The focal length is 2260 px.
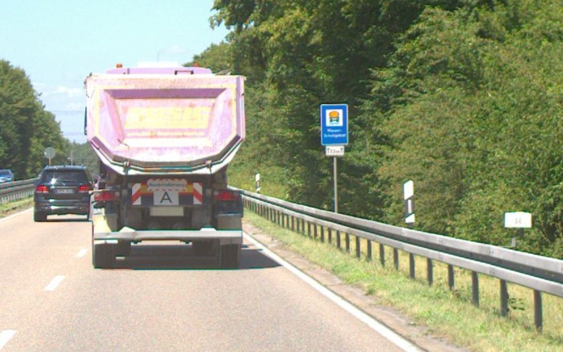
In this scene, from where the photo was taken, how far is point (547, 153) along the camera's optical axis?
31631 mm

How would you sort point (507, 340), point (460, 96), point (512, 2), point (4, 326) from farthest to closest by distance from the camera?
1. point (512, 2)
2. point (460, 96)
3. point (4, 326)
4. point (507, 340)

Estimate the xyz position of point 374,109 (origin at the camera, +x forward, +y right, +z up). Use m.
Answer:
(60.03, 2.46, 1.74)

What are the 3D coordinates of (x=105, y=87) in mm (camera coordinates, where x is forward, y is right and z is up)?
(34760, -2713, 1356)

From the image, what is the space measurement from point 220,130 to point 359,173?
2821 cm

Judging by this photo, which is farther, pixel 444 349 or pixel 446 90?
pixel 446 90

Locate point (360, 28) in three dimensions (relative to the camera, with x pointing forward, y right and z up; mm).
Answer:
(58300, 2035, 3772)

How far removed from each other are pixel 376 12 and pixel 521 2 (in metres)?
6.80

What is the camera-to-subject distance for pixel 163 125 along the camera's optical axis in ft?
114

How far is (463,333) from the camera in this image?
21130 mm

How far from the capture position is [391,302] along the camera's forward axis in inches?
1027

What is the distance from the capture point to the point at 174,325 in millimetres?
22366

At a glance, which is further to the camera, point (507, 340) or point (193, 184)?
point (193, 184)

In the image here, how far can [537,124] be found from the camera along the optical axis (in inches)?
1349

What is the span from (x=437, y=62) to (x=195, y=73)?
9.98 metres

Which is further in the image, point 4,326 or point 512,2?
point 512,2

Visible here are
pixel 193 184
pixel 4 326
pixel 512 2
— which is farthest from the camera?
pixel 512 2

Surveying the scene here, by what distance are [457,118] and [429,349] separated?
2168cm

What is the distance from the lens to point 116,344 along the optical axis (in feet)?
65.4

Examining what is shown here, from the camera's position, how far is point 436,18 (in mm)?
50778

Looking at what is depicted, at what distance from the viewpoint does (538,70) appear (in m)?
33.7

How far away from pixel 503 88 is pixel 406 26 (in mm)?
12786

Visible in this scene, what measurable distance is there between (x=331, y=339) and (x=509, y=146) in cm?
1453
